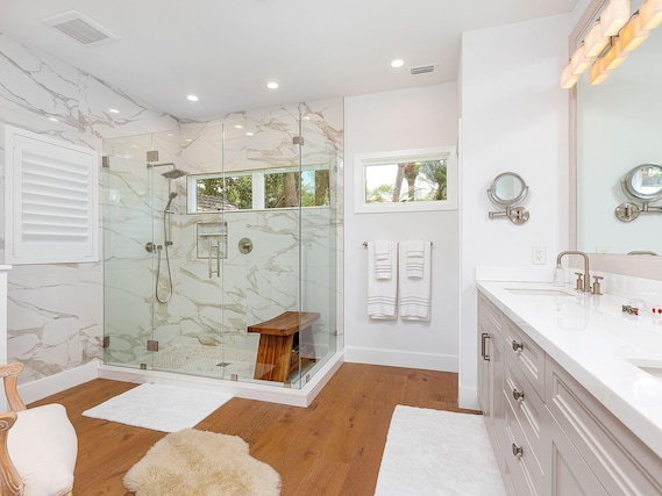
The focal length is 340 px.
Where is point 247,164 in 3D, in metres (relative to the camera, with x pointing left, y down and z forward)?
(0.78, -0.77, 3.12)

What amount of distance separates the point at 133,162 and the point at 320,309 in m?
2.26

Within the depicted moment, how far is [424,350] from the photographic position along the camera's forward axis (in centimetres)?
322

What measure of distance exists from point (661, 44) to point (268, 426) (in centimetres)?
276

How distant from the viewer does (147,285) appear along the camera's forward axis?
10.7ft

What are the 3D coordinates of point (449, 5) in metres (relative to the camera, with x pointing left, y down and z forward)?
(-0.76, -1.55, 2.17)

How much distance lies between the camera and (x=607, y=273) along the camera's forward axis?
5.96 feet

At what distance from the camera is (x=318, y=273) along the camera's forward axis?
315 cm

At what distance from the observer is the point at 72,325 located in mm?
2771

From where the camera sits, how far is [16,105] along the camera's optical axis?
94.3 inches

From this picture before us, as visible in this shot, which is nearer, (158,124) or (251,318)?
(251,318)

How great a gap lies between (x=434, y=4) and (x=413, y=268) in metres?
2.02

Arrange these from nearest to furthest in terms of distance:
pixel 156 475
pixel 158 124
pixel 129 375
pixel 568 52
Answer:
pixel 156 475, pixel 568 52, pixel 129 375, pixel 158 124

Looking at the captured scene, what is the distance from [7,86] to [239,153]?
1.65 metres

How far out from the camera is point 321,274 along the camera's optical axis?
127 inches

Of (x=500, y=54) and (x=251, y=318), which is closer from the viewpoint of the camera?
(x=500, y=54)

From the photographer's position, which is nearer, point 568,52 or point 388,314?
point 568,52

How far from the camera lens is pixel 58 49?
2.58 m

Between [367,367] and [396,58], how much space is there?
2.75m

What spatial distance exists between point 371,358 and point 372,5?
2899 millimetres

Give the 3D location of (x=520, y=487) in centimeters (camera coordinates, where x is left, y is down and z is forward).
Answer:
(-67, 85, 121)

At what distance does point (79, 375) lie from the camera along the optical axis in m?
2.80

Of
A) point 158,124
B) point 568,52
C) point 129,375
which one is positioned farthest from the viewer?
point 158,124
